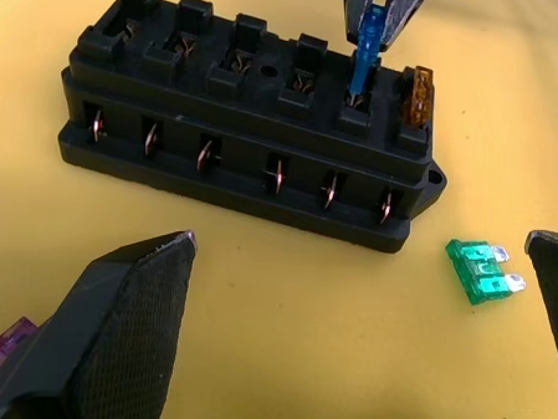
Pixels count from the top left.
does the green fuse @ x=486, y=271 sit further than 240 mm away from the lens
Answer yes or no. no
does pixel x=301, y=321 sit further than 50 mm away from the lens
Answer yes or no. yes
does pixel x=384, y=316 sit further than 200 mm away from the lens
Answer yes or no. no
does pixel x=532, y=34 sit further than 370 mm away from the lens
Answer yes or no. no
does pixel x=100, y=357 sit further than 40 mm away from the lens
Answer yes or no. yes
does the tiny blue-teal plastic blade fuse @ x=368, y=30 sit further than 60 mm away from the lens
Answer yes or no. yes
